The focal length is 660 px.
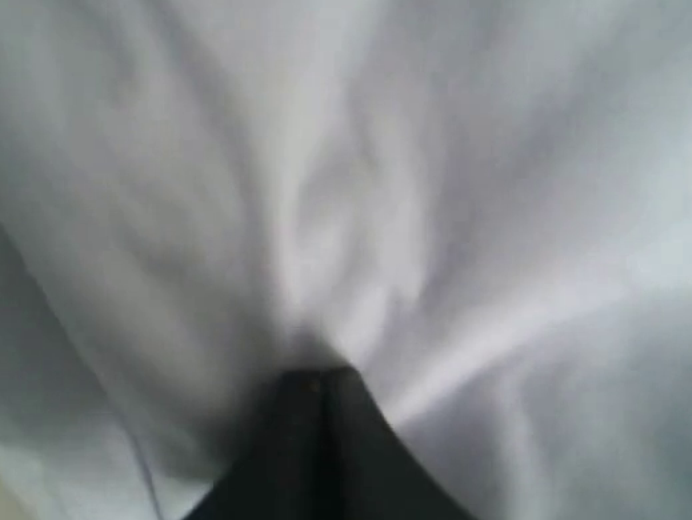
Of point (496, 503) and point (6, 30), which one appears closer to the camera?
point (6, 30)

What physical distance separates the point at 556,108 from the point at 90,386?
88 millimetres

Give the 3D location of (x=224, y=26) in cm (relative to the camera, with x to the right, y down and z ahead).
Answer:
(-1.7, -3.3, 9.2)

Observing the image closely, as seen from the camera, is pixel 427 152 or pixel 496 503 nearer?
pixel 427 152

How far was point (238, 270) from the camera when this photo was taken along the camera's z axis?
0.10 metres

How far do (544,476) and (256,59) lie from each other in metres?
0.09

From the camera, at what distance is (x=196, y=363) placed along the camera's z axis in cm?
10.7

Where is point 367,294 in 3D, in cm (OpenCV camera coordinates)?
(0.4, 0.6, 11.1)

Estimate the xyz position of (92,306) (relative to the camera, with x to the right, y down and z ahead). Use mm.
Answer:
(-40, 7, 102)

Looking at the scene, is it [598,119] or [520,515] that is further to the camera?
[520,515]

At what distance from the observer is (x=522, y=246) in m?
0.11

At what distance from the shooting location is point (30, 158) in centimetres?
9.3

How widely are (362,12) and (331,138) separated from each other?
1.9 centimetres

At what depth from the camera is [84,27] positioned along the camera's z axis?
0.291 ft

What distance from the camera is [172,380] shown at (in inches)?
4.26

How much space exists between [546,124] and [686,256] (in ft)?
0.12

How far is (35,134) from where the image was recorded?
0.09 metres

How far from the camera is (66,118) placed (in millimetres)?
91

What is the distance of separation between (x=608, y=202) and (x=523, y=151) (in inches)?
0.70

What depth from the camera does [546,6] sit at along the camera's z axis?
0.325 feet

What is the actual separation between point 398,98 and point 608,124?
0.03m
